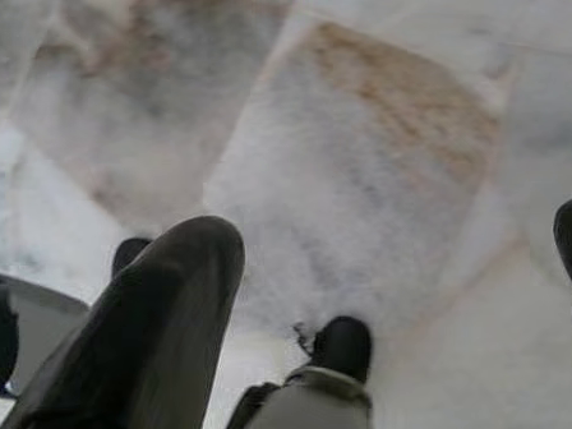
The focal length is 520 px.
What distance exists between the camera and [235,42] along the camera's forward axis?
678 mm

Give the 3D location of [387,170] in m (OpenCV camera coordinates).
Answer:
(0.126, -0.054, 0.632)

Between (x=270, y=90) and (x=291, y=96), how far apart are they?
0.030 meters

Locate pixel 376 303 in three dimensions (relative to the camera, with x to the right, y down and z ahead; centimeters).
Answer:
(11.0, 10.8, 62.2)

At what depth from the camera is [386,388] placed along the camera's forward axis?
24.13 inches

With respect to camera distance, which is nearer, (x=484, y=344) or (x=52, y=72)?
(x=484, y=344)

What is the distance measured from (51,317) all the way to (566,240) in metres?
0.399

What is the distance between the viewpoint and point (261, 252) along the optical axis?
655 mm

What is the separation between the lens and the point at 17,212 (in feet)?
2.375

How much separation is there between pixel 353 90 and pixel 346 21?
90mm

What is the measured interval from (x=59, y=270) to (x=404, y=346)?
459mm

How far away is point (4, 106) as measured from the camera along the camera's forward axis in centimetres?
73.7

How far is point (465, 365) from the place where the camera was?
596 mm

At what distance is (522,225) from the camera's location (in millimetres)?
592

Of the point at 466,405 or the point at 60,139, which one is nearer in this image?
the point at 466,405

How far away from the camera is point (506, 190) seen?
600 millimetres

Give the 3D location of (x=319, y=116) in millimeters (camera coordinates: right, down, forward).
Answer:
(43, -123, 653)

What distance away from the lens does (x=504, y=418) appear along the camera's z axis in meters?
0.584

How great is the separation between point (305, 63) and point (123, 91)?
246 millimetres

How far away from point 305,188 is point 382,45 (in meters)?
0.204
